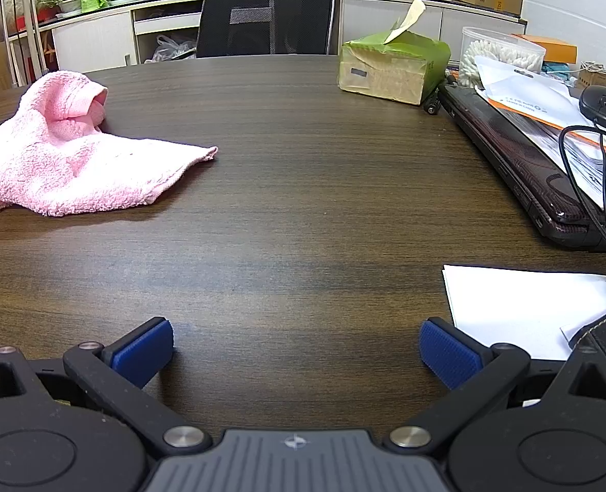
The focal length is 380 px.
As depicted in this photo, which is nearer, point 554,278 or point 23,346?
point 23,346

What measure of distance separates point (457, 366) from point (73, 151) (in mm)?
272

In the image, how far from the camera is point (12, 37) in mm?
1045

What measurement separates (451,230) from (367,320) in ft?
0.276

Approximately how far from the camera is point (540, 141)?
242 mm

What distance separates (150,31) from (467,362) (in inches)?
63.93

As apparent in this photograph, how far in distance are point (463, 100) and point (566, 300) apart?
0.720 feet

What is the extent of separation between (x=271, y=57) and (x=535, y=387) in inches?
21.31

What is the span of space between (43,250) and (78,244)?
2.5 centimetres

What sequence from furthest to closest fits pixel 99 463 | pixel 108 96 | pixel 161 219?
1. pixel 108 96
2. pixel 161 219
3. pixel 99 463

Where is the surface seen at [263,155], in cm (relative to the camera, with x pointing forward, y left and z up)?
(27.2, 2.9, 6.5)

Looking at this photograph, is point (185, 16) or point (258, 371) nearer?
point (258, 371)

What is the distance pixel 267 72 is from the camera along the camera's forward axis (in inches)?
17.49

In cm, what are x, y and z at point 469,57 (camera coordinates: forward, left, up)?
(39.9, -20.5, 23.0)

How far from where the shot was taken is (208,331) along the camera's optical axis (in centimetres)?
15.6

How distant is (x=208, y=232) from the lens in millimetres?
205

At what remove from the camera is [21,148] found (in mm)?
225

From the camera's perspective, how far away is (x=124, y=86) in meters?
0.430

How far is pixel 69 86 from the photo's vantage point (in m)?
0.265

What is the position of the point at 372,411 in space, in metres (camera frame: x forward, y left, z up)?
(0.129, -0.025, -0.060)

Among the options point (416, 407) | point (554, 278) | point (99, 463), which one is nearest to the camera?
point (99, 463)

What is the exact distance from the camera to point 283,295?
0.172m

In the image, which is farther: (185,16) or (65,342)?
(185,16)
